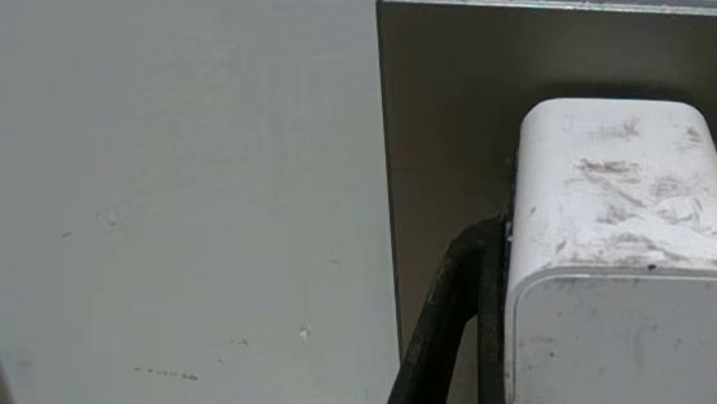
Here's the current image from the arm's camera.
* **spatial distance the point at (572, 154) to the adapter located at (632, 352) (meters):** 0.030
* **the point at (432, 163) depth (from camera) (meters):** 0.141
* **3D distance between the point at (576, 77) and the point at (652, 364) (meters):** 0.053
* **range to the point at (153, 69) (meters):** 0.160
